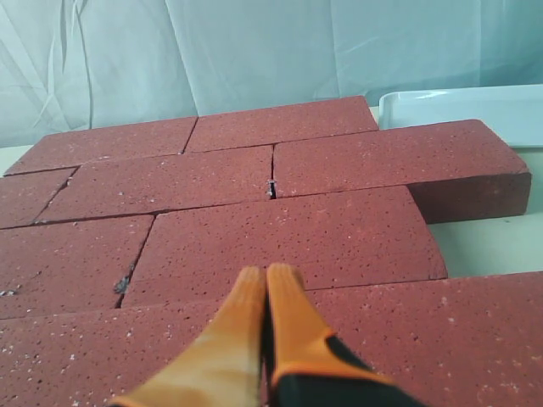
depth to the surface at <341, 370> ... 2.7 inches
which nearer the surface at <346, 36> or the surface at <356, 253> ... the surface at <356, 253>
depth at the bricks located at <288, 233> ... 13.9 inches
